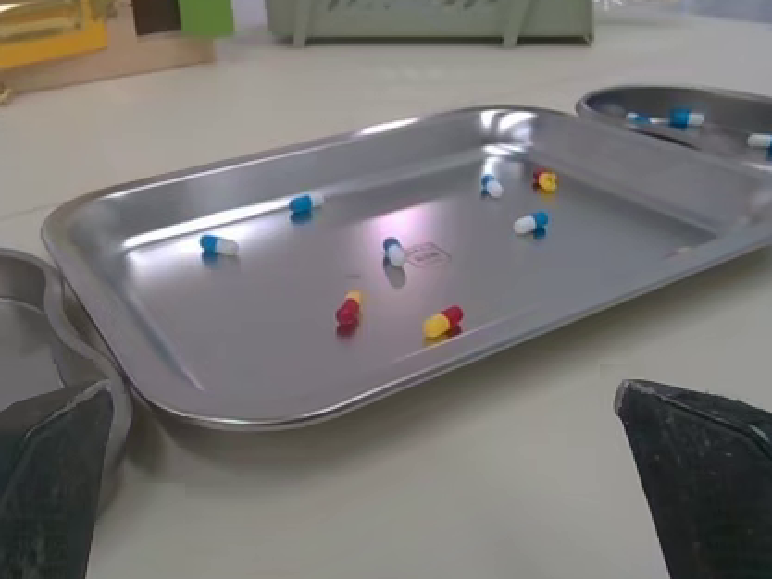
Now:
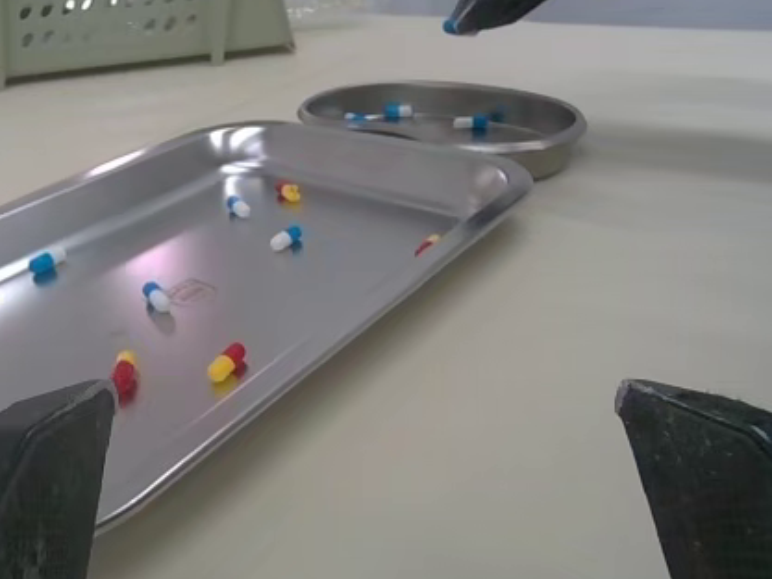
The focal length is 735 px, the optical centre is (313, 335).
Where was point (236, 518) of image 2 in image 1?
[415, 454]
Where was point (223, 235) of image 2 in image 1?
[470, 209]
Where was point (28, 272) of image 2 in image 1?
[287, 210]
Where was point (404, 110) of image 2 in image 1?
[695, 118]
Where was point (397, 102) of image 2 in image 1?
[688, 109]
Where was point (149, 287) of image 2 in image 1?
[389, 242]
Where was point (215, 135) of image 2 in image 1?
[486, 115]
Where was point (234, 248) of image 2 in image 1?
[477, 223]
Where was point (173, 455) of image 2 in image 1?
[373, 381]
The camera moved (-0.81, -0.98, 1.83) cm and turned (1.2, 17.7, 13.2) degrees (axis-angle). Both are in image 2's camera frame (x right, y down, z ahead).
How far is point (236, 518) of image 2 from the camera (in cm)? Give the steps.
In image 1: (415, 454)
Lens distortion: small
Corrected for the turn = (415, 454) rotated by (-1.2, -17.7, -13.2) degrees = (215, 469)
Disparity in y = 469 - 518 = -49 px
Pixels from centre = 469 - 335 = 134 px
Depth = (focal length * move down - pixels from centre * move ahead) / disparity = (735 * (-0.98) - 134 * 1.83) / (-49) = (-720.3 - 245.22) / (-49) = -965.52 / (-49) = 19.7 cm
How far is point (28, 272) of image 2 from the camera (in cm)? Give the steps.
In image 1: (287, 210)
Lens distortion: small
Corrected for the turn = (287, 210) rotated by (-1.2, -17.7, -13.2) degrees = (23, 255)
Disparity in y = 255 - 272 = -17 px
Pixels from centre = 255 - 335 = -80 px
Depth = (focal length * move down - pixels from centre * move ahead) / disparity = (735 * (-0.98) - (-80) * 1.83) / (-17) = (-720.3 - (-146.4)) / (-17) = -573.9 / (-17) = 33.8 cm
